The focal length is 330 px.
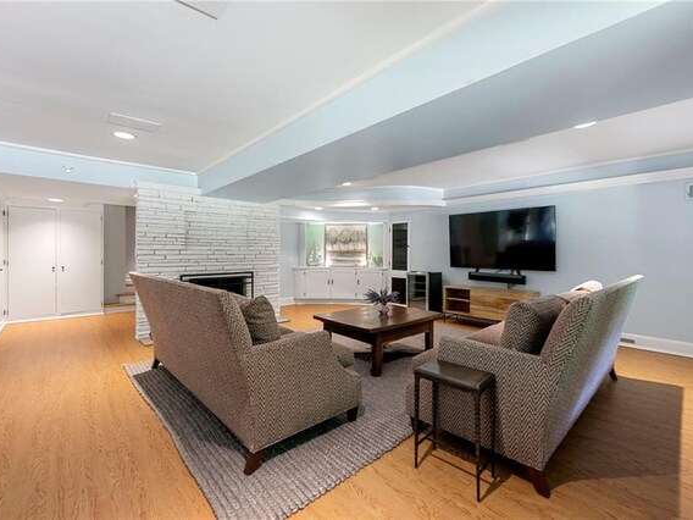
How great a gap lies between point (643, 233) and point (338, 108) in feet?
13.7

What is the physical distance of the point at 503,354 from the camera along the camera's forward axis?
1.75 metres

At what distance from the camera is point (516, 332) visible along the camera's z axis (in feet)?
5.84

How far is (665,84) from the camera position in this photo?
1.60m

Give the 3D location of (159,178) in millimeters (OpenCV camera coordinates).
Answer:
(-2609, -1134, 4610)

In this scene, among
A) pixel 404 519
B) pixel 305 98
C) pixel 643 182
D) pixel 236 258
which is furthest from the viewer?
pixel 236 258

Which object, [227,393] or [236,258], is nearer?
[227,393]

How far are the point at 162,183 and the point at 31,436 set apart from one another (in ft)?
10.9

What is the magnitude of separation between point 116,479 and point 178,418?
61 cm

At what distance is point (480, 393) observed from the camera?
1617mm

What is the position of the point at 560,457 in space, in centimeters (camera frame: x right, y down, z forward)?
(131, 120, 196)

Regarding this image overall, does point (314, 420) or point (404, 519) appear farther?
point (314, 420)

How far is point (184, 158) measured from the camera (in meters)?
4.10

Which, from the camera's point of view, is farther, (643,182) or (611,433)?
(643,182)

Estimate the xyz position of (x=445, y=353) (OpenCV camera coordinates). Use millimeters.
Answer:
(615, 575, 1992)

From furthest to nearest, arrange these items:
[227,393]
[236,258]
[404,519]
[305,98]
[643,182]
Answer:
[236,258] → [643,182] → [305,98] → [227,393] → [404,519]

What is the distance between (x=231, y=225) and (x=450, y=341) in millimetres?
4351

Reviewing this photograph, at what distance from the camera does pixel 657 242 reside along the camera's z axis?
12.8 ft

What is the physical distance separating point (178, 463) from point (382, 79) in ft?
8.64

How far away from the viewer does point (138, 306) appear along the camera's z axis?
457 cm

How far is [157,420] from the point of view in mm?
2422

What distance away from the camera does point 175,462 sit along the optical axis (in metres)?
1.96

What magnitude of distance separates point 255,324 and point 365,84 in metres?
1.70
